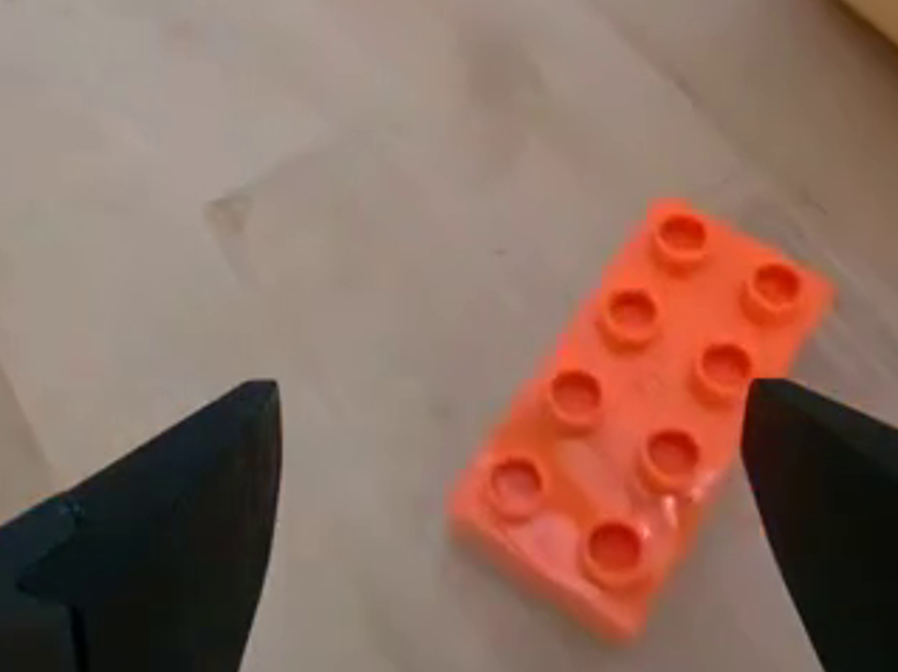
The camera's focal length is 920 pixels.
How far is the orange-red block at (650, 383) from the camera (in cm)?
14.5
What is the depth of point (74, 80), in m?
0.195
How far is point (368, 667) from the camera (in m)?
0.139
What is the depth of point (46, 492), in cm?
15.4
